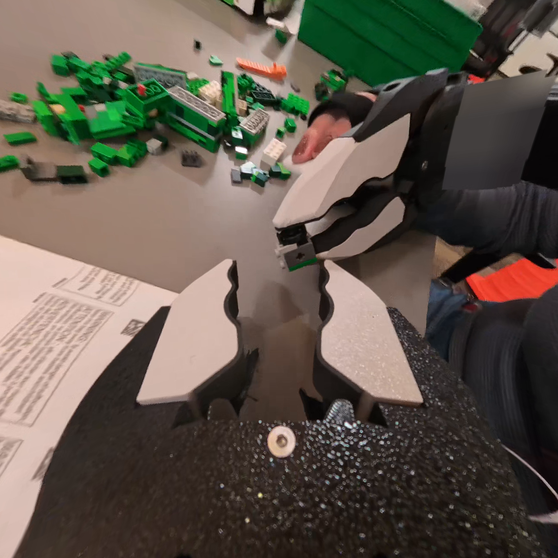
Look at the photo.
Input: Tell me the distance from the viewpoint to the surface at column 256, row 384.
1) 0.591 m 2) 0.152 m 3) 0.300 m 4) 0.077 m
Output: 2
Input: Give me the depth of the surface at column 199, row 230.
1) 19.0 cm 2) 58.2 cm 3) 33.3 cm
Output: 1
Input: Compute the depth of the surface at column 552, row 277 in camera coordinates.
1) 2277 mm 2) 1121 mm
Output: 2
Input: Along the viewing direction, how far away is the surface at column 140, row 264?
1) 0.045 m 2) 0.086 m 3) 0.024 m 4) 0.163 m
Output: 4
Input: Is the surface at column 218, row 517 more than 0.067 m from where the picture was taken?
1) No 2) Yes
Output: 1
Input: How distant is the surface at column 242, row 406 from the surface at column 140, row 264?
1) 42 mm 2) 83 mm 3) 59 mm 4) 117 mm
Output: 4
